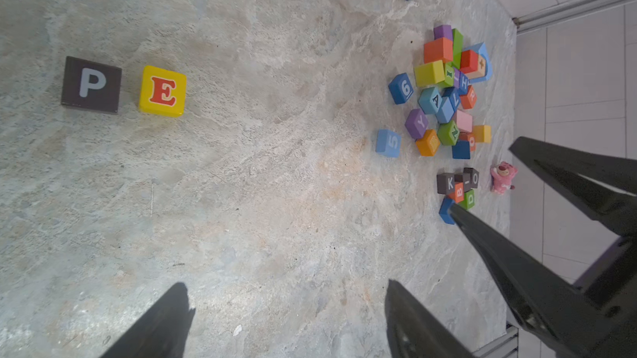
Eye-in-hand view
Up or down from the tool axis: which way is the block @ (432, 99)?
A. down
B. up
A.
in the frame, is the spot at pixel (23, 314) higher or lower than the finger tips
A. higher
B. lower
B.
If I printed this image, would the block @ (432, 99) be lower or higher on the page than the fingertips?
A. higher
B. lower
A.
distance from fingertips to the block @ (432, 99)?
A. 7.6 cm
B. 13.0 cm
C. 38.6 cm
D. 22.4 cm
C.
